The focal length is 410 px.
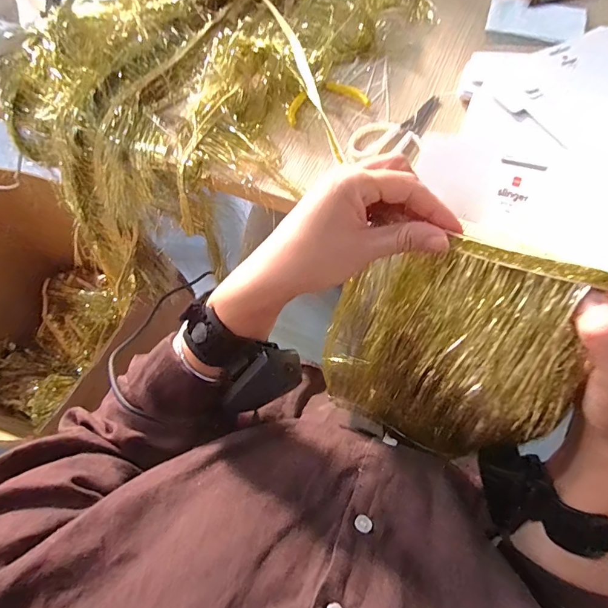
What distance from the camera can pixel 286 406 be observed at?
1.285 ft

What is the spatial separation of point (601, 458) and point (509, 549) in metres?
0.121

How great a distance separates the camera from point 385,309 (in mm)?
318

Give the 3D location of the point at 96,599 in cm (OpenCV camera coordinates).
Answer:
(-10.3, 14.7, 19.7)

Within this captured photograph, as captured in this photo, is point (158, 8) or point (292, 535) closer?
point (292, 535)

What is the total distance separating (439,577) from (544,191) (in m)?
0.250

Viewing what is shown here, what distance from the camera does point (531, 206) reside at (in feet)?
0.866

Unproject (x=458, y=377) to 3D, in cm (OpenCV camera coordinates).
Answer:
(10.4, 5.0, 27.8)

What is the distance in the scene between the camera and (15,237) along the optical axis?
3.395 ft

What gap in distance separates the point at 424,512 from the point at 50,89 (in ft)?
2.116

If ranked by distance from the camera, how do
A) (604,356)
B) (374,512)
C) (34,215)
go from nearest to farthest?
1. (604,356)
2. (374,512)
3. (34,215)

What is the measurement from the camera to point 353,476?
310mm

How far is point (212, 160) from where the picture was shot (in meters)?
0.492

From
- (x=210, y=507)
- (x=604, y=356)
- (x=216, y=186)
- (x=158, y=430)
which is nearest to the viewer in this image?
(x=604, y=356)

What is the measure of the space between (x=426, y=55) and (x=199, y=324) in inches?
20.13

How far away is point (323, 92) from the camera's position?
0.546m

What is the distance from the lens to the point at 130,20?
0.548 metres

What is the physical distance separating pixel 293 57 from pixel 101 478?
49.2 centimetres

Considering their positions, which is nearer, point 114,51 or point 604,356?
point 604,356

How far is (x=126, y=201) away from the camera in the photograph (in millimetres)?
552

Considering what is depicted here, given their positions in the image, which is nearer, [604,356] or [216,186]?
[604,356]

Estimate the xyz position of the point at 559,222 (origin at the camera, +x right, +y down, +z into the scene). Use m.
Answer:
(0.151, -0.047, 0.248)

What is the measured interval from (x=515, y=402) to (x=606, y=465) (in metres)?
0.067
